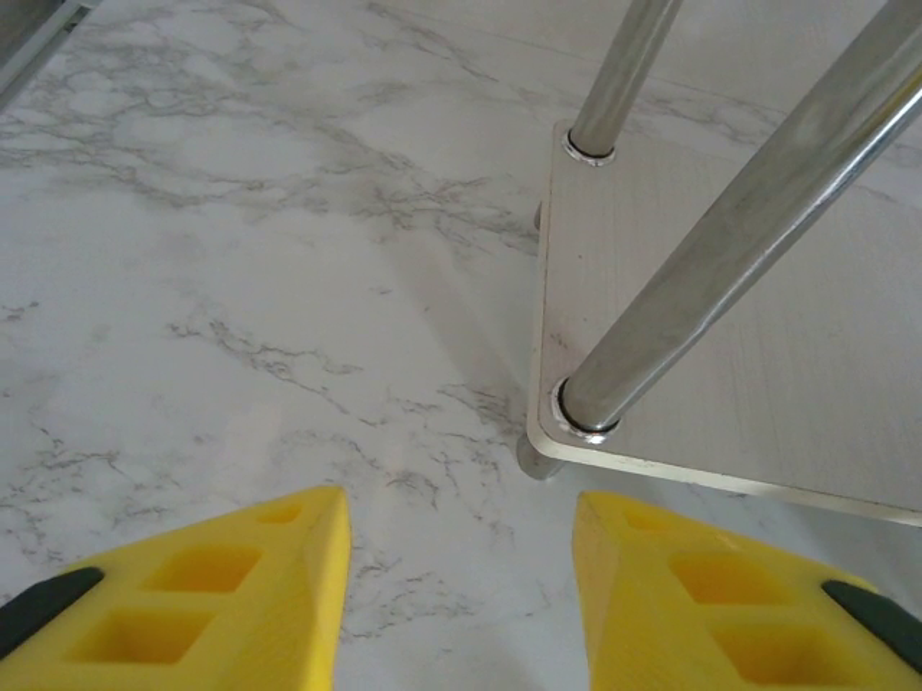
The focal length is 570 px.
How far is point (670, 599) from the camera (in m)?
0.060
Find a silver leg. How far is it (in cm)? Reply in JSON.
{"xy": [735, 231], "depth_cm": 13.6}
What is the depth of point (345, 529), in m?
0.092
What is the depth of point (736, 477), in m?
0.227
